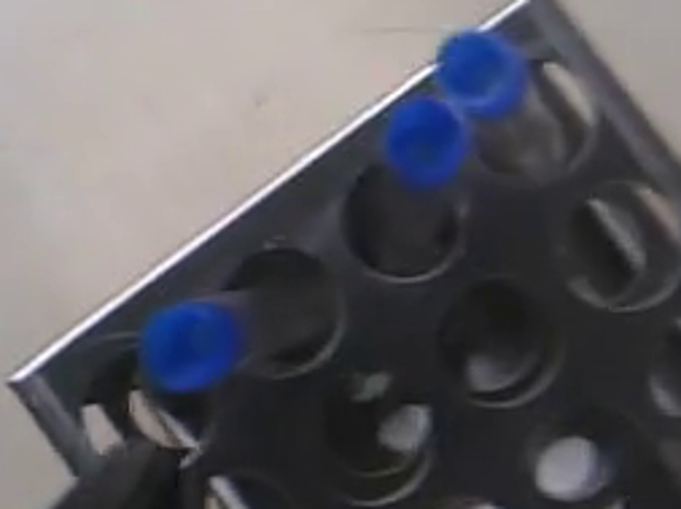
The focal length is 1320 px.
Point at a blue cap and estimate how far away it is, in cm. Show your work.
Pixel: (189, 340)
Edge pixels: (192, 302), (192, 391)
Span in the image = 391 - 302 = 89 px
Real span ≈ 1.2 cm
Depth = focal length · real span / span in the image = 1320 · 1.2 / 89 = 17.8 cm
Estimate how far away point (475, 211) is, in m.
0.22
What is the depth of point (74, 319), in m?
0.30
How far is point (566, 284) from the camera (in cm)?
21.9
